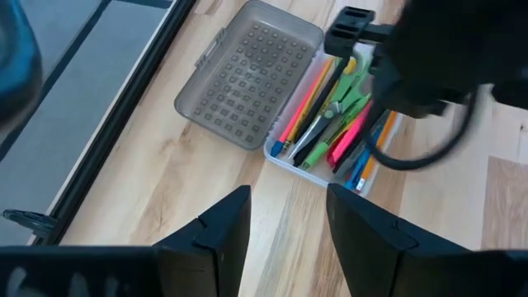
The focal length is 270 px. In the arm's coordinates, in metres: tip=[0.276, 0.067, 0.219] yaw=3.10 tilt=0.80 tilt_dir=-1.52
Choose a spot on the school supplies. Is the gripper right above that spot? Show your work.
School supplies: at (334, 124)
Where the gripper would land: (295, 249)
Offset right in the image ≈ 0.060 m
Offset up in the image ≈ 0.154 m
Image right, in the arm's axes = (cos(yaw), sin(yaw)) = (cos(3.10), sin(3.10)) = (-0.999, 0.042)
Image up, in the arm's axes = (-sin(yaw), cos(yaw)) = (-0.042, -0.999)
Move = offset right × image right + offset up × image up = 0.060 × (-0.999, 0.042) + 0.154 × (-0.042, -0.999) = (-0.066, -0.151) m
Target = tip + move = (0.276, 0.067) + (-0.066, -0.151) = (0.210, -0.084) m
Distance to move = √((-0.066)² + (-0.151)²) = 0.165 m
Lined up (within 0.02 m)? 0.165 ≥ 0.02, so no
